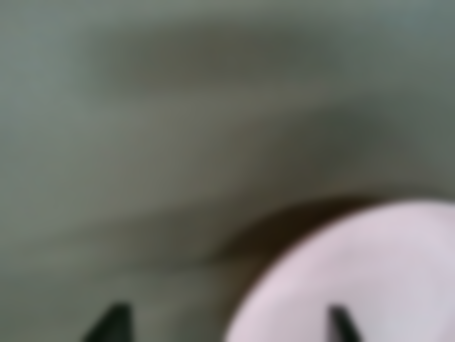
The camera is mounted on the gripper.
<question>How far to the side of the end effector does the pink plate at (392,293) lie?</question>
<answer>Right: 103mm</answer>
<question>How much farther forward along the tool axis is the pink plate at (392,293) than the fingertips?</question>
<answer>77mm</answer>
